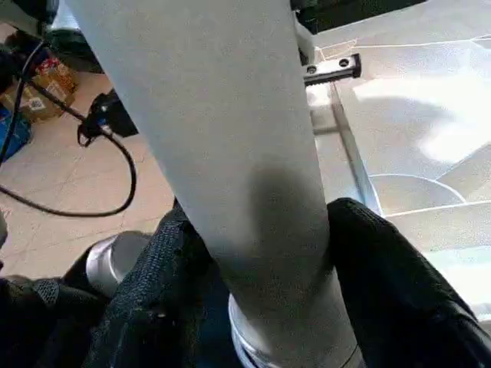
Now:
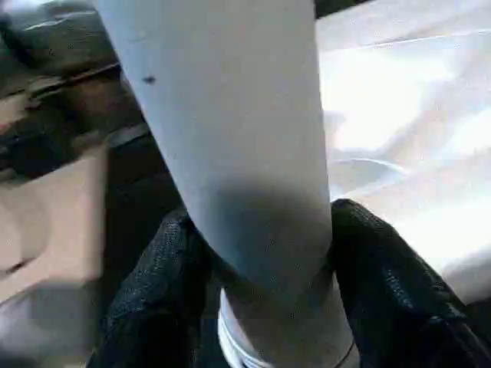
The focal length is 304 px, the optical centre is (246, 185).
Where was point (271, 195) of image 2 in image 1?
moved
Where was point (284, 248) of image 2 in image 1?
on the gripper
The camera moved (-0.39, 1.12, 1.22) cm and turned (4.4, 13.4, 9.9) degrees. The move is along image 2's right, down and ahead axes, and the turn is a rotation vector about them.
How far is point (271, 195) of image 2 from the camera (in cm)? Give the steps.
Match in image 1: it moved, so can't triangulate
Depth by eye ≈ 7.0 cm
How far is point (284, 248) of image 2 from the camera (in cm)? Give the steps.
Match in image 1: it moves with the camera, so can't triangulate
Depth by eye ≈ 7.8 cm
